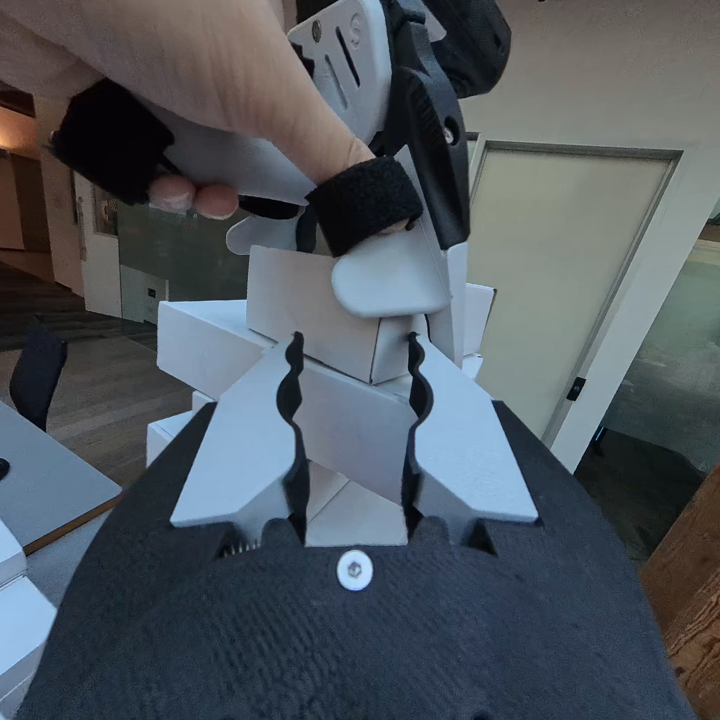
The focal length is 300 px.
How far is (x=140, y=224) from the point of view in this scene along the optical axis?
3.356 metres

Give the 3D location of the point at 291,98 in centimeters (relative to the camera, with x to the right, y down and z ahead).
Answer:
(-1.8, -6.8, 7.9)

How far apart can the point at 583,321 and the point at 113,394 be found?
371.0 cm

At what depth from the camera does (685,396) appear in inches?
65.67

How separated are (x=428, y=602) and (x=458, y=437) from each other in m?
0.040

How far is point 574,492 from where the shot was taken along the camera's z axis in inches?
2.60

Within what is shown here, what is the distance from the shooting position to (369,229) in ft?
0.332

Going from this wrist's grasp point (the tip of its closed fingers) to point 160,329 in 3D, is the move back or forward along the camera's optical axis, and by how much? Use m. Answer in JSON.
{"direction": "forward", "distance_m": 0.066}

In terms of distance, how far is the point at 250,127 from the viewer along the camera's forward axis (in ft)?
0.270

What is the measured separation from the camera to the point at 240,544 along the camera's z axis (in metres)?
0.064

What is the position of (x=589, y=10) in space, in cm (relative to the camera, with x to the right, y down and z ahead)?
(112.1, -170.9, 147.7)

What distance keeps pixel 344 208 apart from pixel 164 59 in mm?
53

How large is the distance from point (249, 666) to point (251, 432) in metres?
0.048

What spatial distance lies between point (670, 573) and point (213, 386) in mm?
1161

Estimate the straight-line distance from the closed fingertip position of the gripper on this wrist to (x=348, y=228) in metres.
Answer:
0.060

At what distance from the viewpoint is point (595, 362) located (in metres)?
1.758

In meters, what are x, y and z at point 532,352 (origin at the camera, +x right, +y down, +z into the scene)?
(1.122, -0.050, 1.962)

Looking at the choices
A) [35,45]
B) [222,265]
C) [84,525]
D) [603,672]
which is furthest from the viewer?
[222,265]

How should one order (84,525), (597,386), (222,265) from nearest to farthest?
(84,525) → (597,386) → (222,265)

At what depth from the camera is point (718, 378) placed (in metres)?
1.598

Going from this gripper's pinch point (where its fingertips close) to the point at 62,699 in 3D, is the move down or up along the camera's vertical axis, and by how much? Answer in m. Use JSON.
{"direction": "down", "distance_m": 0.059}

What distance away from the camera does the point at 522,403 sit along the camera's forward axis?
2.052m

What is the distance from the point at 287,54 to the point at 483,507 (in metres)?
0.115

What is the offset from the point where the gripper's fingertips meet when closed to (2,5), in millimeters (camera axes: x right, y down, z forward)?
(-65, -52, -97)

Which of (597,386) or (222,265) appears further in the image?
(222,265)

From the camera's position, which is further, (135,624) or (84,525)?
(84,525)

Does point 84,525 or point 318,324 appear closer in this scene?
point 318,324
